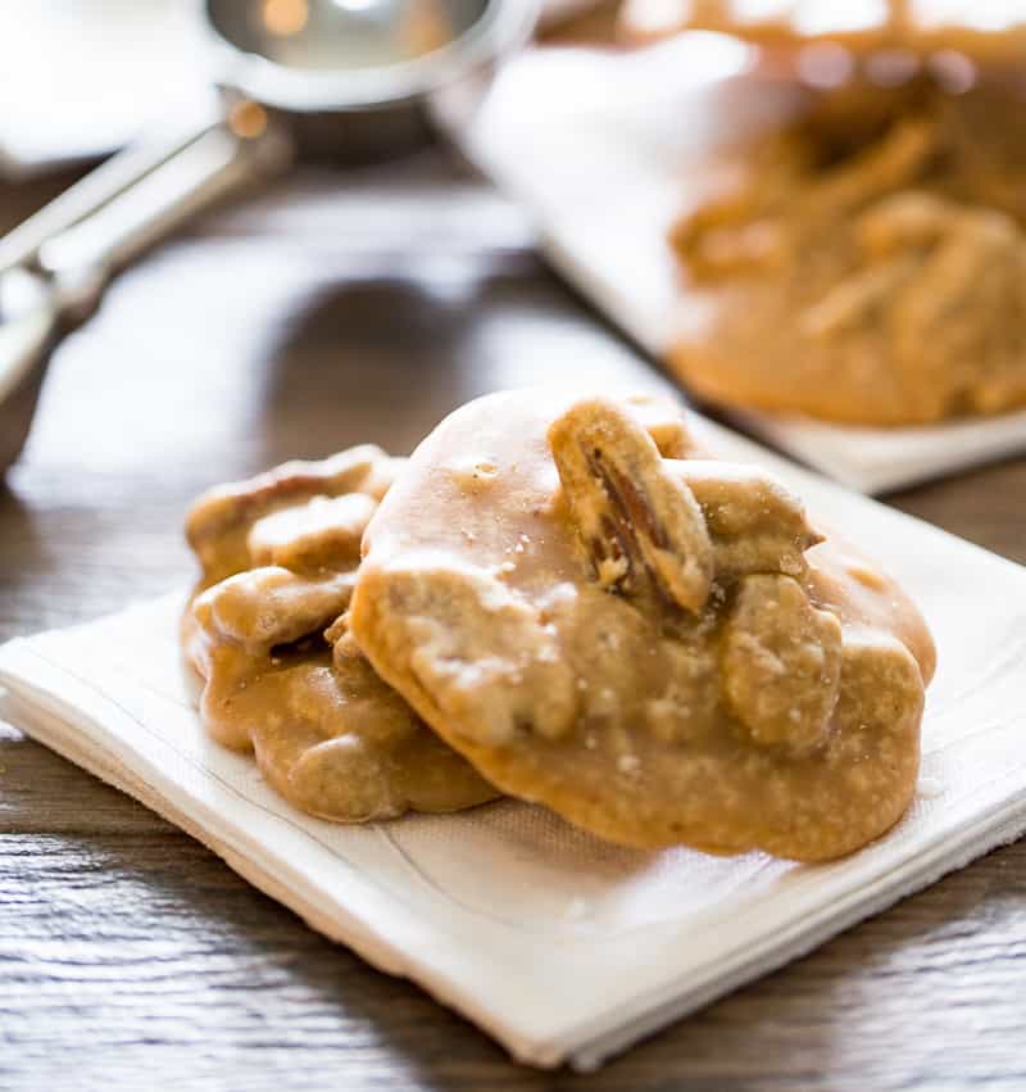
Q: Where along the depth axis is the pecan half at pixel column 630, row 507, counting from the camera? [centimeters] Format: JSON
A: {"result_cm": 31.1}
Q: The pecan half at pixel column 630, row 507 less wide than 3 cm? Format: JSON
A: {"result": true}
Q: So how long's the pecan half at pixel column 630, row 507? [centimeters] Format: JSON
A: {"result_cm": 2.9}
